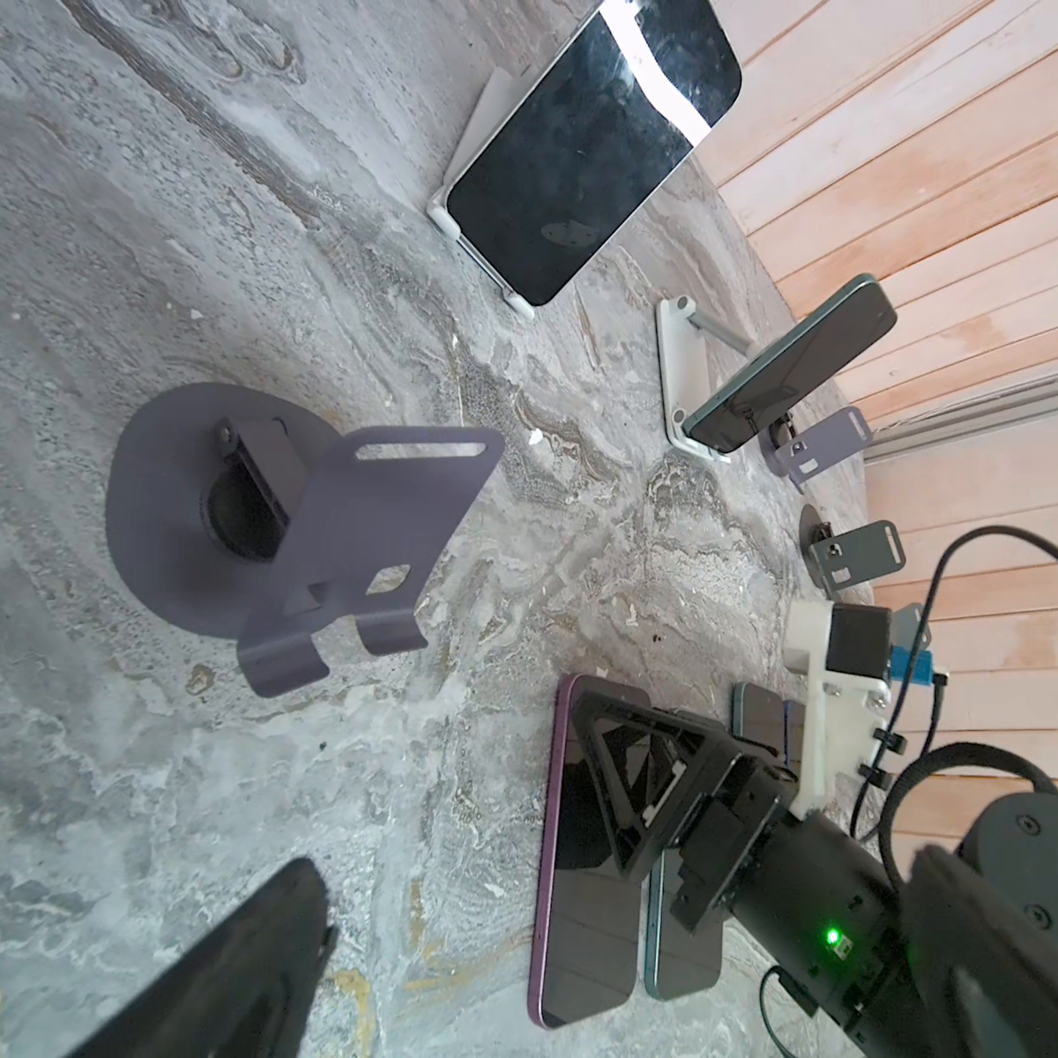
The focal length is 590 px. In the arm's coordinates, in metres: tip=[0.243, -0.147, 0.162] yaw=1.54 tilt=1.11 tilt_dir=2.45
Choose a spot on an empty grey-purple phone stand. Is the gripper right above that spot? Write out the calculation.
Empty grey-purple phone stand: at (352, 523)
Spot straight below the gripper: (226, 829)
Gap right in the picture ≈ -0.009 m, after correcting for the viewing angle (in raw pixels, the point is right of the landing spot)
Gap up in the picture ≈ 0.075 m
Picture right, in the arm's axes = (cos(yaw), sin(yaw)) = (cos(1.54), sin(1.54)) = (0.031, 1.000)
Picture up, in the arm's axes = (-sin(yaw), cos(yaw)) = (-1.000, 0.031)
Move = gap right × picture right + gap up × picture up = -0.009 × (0.031, 1.000) + 0.075 × (-1.000, 0.031) = (-0.075, -0.007) m
New position = tip + move = (0.243, -0.147) + (-0.075, -0.007) = (0.168, -0.154) m
Distance to move = √((-0.075)² + (-0.007)²) = 0.075 m
Lined up (within 0.02 m)? 0.075 ≥ 0.02, so no
